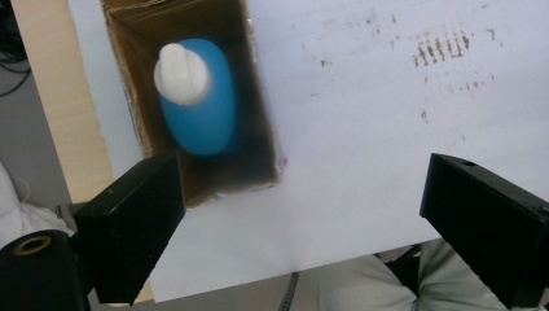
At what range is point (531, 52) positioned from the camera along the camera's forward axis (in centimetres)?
34.9

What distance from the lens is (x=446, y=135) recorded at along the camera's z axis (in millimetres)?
358

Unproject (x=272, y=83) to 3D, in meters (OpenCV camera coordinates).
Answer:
(-0.003, -0.092, 0.357)

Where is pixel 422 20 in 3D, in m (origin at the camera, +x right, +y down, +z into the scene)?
(0.185, -0.170, 0.350)

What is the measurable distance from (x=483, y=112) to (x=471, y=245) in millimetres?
357

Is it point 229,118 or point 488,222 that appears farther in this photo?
point 229,118

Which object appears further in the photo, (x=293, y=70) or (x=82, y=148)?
(x=82, y=148)

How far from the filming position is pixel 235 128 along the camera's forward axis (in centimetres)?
21.4

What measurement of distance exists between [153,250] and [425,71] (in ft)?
1.239

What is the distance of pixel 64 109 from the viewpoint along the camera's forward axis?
388mm

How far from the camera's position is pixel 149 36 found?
0.794ft

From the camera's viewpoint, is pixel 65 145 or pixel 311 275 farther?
pixel 311 275

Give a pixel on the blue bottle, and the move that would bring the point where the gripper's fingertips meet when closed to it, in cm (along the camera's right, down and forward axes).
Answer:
(201, 97), offset (-5.6, -4.4, 6.5)

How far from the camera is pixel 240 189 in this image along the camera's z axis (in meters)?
0.204

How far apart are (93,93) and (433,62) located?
17.40 inches

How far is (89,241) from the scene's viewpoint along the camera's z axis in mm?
64

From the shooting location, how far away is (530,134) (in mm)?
355

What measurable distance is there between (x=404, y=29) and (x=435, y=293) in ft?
1.598
